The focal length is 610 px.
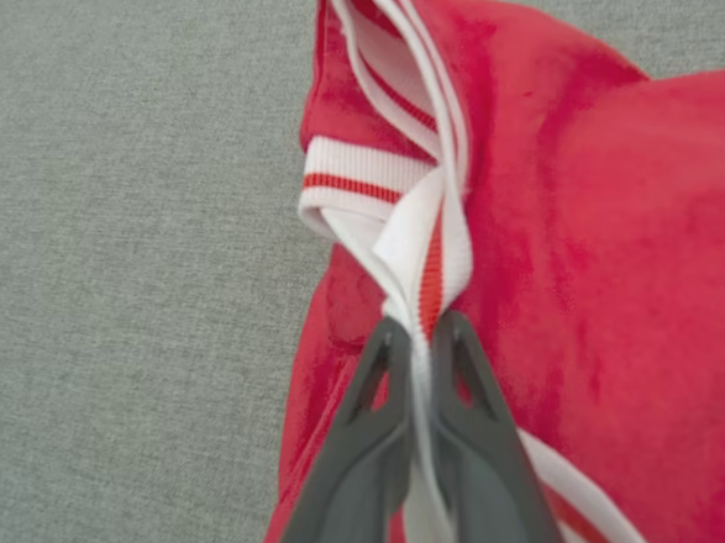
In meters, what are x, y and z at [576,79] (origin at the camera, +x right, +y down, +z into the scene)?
(0.054, -0.048, 0.151)

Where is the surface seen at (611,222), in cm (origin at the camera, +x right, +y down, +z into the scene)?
(5.7, -1.1, 13.6)

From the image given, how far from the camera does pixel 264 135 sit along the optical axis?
0.209 metres

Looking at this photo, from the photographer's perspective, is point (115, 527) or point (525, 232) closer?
point (525, 232)

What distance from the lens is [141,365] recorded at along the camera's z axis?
7.32 inches

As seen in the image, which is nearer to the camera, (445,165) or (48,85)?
(445,165)

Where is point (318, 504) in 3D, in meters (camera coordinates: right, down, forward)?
(-0.005, 0.025, 0.066)

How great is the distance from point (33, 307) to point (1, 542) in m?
0.074

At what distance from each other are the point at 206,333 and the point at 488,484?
0.424 ft

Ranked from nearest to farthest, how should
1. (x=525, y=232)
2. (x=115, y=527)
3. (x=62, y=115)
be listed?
(x=525, y=232) → (x=115, y=527) → (x=62, y=115)

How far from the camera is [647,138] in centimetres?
14.5

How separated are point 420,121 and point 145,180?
131mm

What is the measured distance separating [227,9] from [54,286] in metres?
0.130

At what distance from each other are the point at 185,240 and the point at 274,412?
0.069m

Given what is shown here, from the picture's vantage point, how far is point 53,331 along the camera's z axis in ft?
0.668

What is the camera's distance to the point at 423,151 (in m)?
0.122

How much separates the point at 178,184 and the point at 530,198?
125 mm

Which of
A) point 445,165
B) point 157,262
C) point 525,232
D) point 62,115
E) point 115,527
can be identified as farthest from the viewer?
point 62,115

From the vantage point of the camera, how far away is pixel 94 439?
0.182m

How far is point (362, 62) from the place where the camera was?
0.121 metres

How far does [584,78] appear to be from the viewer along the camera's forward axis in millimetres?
152

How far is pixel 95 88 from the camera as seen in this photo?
0.255m
